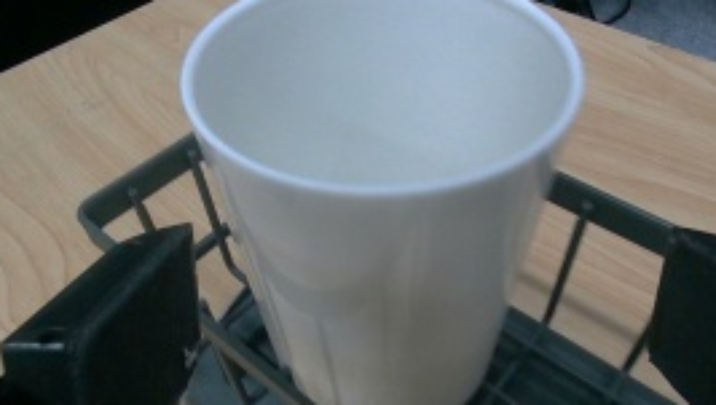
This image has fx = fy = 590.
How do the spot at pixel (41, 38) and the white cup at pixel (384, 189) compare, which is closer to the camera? the white cup at pixel (384, 189)
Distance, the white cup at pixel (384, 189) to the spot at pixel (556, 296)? 0.109 meters
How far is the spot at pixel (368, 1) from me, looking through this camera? 0.141 meters
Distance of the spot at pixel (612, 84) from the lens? 0.349 meters
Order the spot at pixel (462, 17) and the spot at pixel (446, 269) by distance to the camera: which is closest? the spot at pixel (446, 269)
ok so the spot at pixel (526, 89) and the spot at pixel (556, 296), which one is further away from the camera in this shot the spot at pixel (556, 296)
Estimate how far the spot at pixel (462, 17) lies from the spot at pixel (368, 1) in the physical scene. 0.023 meters
